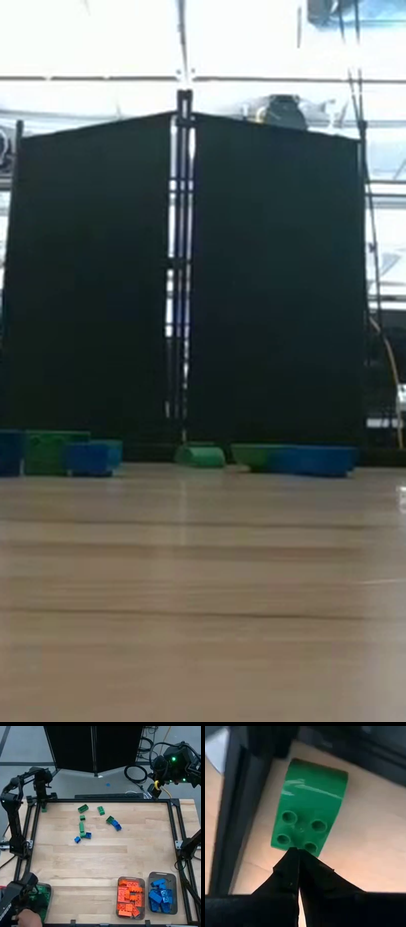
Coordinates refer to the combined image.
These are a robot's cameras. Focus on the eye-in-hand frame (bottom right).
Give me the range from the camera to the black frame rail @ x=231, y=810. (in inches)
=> Its depth is about 4.2 in.
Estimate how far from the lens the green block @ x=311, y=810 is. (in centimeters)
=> Somewhere near 10.2 cm.
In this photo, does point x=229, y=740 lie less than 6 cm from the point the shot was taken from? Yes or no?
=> no
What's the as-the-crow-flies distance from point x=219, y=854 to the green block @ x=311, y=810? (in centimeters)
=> Approximately 7.8 cm.
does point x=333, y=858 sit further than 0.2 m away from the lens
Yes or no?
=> no
